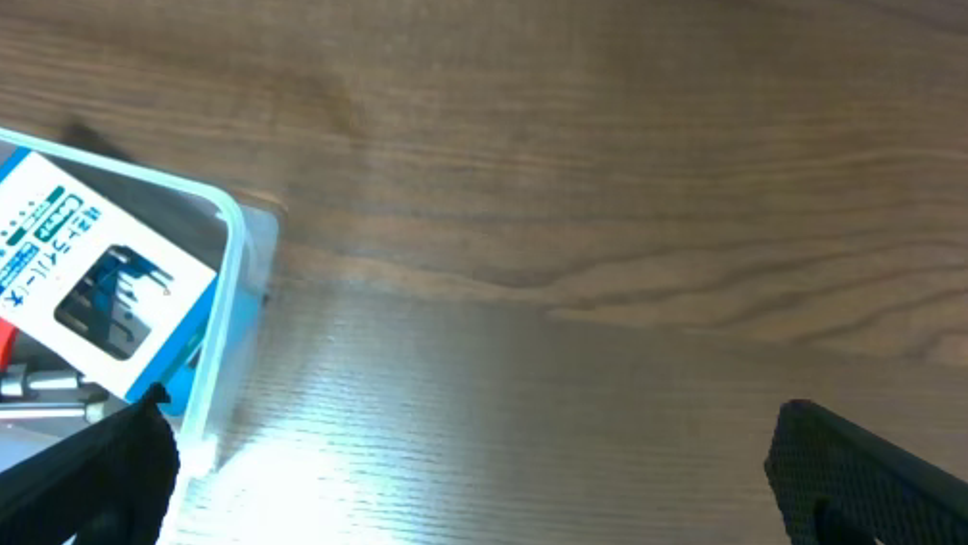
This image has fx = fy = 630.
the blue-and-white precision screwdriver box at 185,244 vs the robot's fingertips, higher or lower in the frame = higher
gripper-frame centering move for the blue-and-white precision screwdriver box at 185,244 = 6.5in left, 3.5in down
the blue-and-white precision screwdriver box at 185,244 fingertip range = 12.2in
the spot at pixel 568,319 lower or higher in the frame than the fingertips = higher
